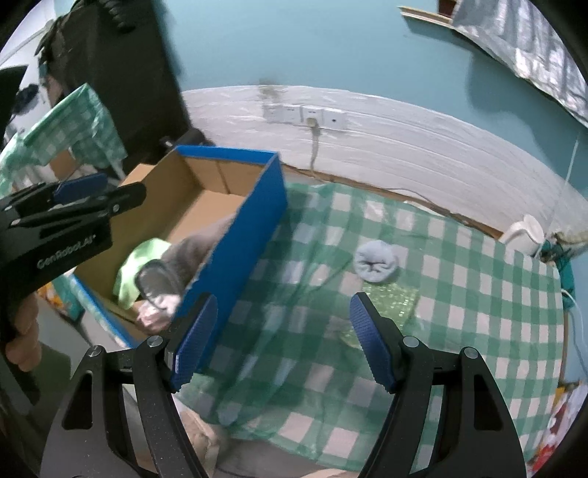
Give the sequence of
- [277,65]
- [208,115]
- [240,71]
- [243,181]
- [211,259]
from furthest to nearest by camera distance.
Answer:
[208,115], [240,71], [277,65], [243,181], [211,259]

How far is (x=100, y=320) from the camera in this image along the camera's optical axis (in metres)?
0.288

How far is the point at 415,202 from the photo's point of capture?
0.814 metres

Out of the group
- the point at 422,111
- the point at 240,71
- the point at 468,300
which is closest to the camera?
the point at 468,300

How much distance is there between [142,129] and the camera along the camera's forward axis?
2.696 feet

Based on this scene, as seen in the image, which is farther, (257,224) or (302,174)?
(302,174)

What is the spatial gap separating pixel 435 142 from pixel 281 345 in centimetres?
75.5

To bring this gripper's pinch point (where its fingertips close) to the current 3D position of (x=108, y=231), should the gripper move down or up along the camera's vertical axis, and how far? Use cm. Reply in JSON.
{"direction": "up", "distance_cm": 4.0}

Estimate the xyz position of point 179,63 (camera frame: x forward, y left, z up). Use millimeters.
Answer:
(757, 502, 832)

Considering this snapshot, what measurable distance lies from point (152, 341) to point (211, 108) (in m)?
1.132

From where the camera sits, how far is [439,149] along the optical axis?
59.6cm

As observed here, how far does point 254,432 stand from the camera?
0.607ft

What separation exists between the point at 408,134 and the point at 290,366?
29.66 inches

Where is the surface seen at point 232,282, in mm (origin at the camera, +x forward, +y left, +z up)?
(276, 65, -56)

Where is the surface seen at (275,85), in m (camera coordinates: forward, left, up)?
(0.716, 0.035, 0.572)

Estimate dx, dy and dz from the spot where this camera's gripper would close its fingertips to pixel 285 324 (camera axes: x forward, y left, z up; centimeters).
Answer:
(13.6, 0.0, -6.9)

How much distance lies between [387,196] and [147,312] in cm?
90.0

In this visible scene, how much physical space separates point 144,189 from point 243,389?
23.2cm

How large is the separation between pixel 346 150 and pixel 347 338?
739mm

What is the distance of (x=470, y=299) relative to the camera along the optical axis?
0.849 feet

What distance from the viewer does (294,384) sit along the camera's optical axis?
8.90 inches

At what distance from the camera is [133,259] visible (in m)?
0.319

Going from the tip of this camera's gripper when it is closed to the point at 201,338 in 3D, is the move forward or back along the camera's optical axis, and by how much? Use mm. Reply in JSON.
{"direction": "back", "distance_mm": 44}

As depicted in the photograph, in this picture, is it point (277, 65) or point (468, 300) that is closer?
point (468, 300)

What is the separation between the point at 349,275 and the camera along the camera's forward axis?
305 millimetres

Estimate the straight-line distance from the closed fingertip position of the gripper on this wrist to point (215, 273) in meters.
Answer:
0.126

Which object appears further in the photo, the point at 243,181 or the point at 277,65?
the point at 277,65
